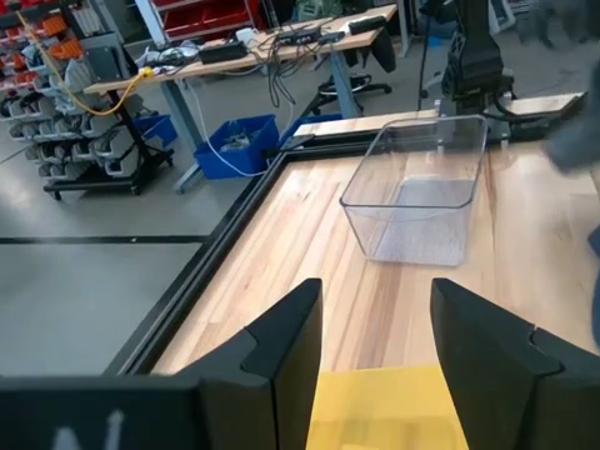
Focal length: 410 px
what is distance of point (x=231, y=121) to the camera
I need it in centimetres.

340.0 cm

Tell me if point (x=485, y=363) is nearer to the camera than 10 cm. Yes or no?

Yes

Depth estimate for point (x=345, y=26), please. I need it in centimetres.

215.1 cm

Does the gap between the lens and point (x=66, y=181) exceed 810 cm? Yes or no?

No

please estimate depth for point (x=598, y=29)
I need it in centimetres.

33.6 cm

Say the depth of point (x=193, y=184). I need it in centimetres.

318.0 cm

